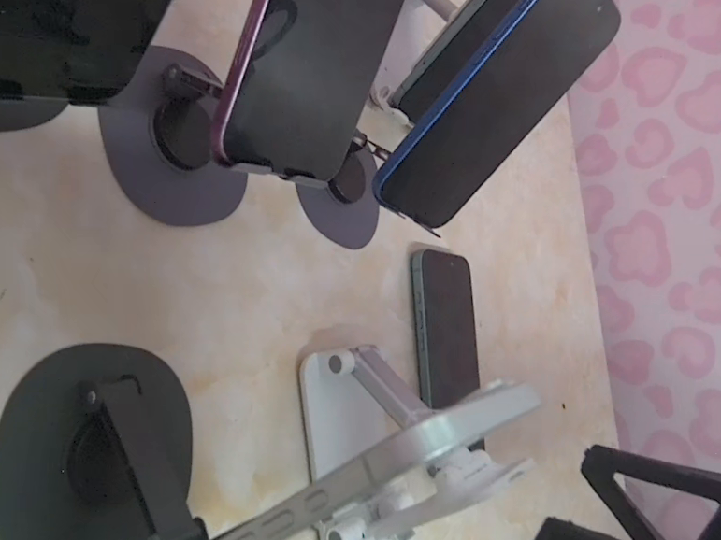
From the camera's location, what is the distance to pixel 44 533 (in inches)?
8.78

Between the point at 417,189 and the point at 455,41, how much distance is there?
122 millimetres

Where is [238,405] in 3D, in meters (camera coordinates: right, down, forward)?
(-0.059, 0.060, 0.303)

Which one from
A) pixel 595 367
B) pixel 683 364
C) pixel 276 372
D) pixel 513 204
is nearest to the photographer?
pixel 276 372

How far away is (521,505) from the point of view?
0.523m

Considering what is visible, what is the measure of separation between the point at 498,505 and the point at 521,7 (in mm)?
349

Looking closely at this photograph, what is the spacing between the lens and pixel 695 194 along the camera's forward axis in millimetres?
769

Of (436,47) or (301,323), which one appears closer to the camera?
(301,323)

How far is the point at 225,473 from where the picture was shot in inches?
11.46

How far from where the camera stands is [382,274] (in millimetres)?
415

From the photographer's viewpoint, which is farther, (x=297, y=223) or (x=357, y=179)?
(x=357, y=179)

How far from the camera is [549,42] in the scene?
1.018 ft

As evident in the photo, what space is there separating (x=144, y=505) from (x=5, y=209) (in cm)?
11.3

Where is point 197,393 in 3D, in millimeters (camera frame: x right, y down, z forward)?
(-74, 52, 286)

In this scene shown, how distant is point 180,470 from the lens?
0.271m

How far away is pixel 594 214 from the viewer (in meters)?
0.841

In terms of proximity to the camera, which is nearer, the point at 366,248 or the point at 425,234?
the point at 366,248

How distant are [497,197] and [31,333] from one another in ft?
1.430

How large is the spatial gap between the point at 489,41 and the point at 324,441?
0.211 metres

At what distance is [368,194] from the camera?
0.416m

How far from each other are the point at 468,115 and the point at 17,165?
206mm

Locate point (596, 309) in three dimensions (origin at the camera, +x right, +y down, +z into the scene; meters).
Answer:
(0.283, 0.044, 0.764)

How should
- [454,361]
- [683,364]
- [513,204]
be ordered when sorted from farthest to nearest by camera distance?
[683,364] > [513,204] > [454,361]
